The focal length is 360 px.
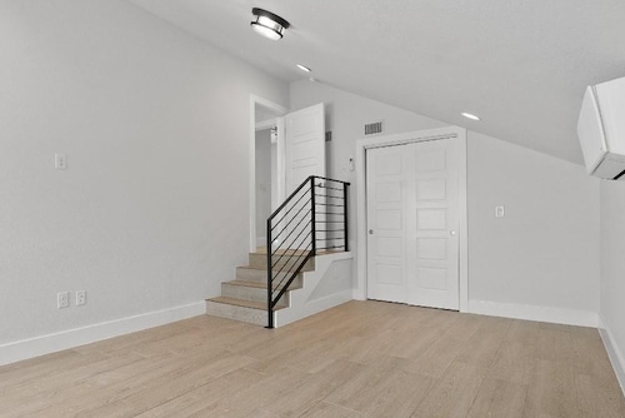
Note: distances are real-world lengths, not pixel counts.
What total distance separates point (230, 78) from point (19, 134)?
8.37 ft

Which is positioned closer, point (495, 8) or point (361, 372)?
point (495, 8)

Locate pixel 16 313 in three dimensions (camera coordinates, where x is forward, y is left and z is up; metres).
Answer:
(2.68, 2.33, -0.82)

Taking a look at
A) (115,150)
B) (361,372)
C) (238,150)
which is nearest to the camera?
(361,372)

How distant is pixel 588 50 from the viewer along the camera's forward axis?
1517mm

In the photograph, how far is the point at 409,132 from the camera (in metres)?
4.75

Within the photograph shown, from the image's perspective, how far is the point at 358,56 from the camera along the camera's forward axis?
2842 mm

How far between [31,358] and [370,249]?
387 cm

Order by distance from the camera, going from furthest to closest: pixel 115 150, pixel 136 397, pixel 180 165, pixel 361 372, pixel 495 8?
pixel 180 165 > pixel 115 150 > pixel 361 372 > pixel 136 397 > pixel 495 8

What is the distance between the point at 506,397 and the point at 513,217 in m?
2.39

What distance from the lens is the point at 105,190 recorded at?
3316 millimetres

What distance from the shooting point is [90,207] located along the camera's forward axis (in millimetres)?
3192

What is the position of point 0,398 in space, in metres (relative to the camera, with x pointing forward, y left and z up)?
(2.07, 1.93, -1.17)

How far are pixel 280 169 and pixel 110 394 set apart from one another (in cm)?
394

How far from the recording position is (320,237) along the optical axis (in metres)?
5.20

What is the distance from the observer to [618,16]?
1.23m

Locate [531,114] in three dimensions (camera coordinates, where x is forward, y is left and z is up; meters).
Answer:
(2.70, -1.55, 0.66)

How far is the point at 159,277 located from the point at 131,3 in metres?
2.80

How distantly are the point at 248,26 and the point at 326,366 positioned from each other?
2.95 m

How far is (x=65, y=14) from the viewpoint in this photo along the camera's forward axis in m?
3.10

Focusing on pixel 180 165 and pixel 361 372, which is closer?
pixel 361 372

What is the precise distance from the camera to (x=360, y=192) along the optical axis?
5.10m

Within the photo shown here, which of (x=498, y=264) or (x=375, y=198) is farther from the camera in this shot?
(x=375, y=198)
